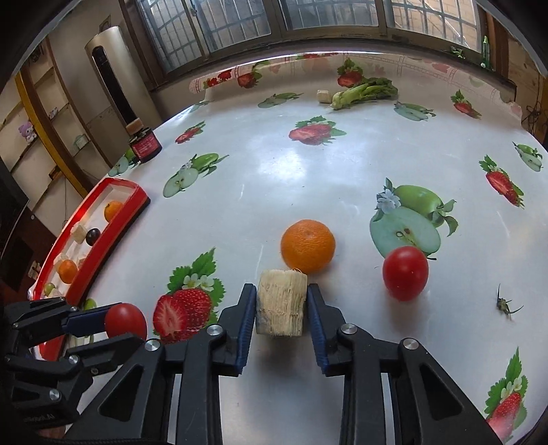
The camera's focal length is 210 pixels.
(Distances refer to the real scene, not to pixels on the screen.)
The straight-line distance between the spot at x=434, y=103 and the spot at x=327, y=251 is 0.42 m.
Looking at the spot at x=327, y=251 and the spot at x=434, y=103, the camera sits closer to the spot at x=327, y=251.
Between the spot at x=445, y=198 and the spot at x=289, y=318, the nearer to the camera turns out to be the spot at x=289, y=318.
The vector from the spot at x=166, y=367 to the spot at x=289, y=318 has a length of 0.07 m.
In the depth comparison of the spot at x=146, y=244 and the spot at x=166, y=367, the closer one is the spot at x=166, y=367.
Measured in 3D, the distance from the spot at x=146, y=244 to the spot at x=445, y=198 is 0.31 m.
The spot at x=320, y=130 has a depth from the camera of 0.25 m.
